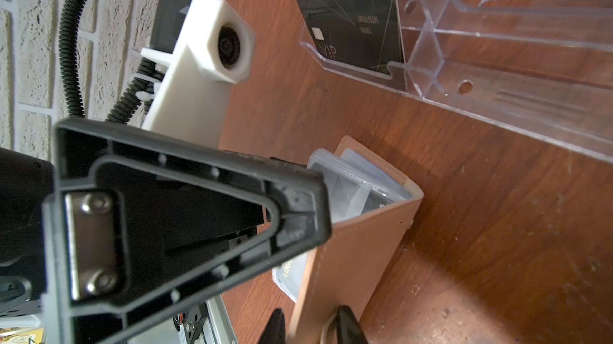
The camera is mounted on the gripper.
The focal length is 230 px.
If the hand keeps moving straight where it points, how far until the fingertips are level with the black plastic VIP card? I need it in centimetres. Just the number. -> 10.2
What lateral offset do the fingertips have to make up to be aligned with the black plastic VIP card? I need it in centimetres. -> right by 2.6
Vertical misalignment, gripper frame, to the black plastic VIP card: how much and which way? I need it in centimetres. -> up by 10.9
